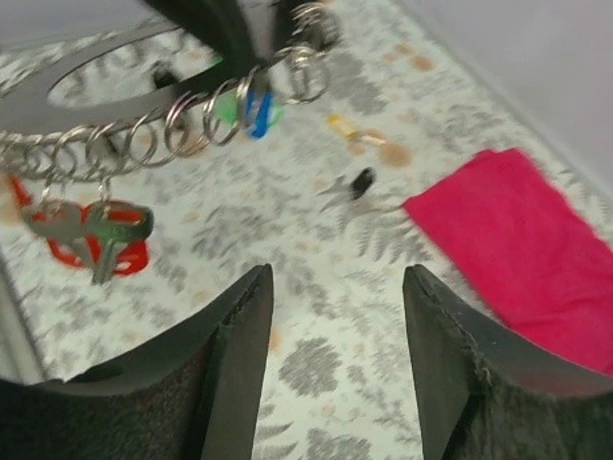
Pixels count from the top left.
| pixel (408, 211) vs pixel (160, 7) farther | pixel (408, 211) |
| pixel (284, 146)–pixel (219, 291) distance (cm) | 22 |
| pixel (219, 291) distance to camera (cm) | 55 |
| est. distance pixel (220, 182) to pixel (233, 316) (cm) | 54 |
| pixel (284, 146) observed depth (cm) | 68 |
| range to pixel (353, 288) (cm) | 58 |
| pixel (353, 288) to pixel (408, 211) dist (cm) | 13 |
